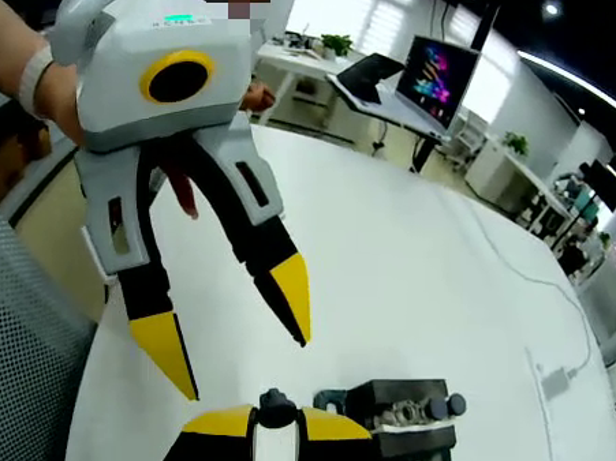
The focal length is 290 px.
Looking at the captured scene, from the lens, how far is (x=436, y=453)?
0.540 feet

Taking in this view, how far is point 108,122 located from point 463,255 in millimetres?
520

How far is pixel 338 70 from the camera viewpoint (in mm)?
1991

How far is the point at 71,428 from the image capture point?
0.11 metres

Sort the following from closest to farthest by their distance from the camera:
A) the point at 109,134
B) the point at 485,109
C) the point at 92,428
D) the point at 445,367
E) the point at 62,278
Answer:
the point at 109,134
the point at 92,428
the point at 445,367
the point at 62,278
the point at 485,109

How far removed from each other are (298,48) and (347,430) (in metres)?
3.23

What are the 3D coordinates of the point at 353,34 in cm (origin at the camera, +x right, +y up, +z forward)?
(72.3, 279.2, 340.8)

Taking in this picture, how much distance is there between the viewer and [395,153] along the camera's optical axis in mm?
2953

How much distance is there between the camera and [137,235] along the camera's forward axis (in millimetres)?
111

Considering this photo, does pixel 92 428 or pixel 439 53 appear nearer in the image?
pixel 92 428

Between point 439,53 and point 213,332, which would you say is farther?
point 439,53

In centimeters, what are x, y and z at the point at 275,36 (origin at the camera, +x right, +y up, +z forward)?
(-35.3, 277.1, 341.5)

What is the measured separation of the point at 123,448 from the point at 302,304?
0.16 m

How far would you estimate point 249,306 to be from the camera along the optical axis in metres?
0.25

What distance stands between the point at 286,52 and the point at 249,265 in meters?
2.55

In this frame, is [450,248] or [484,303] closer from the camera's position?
[484,303]

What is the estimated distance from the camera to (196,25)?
7.9 cm

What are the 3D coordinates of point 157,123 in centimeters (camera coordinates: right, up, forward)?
(-6.3, 4.9, 10.8)

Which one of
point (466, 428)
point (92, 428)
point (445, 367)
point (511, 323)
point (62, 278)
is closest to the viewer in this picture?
point (92, 428)

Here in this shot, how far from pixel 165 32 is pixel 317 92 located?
151.35 inches

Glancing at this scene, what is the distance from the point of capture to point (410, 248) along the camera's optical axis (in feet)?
1.34

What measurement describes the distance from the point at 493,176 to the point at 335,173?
3.60 m

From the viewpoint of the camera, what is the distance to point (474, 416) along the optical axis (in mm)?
230
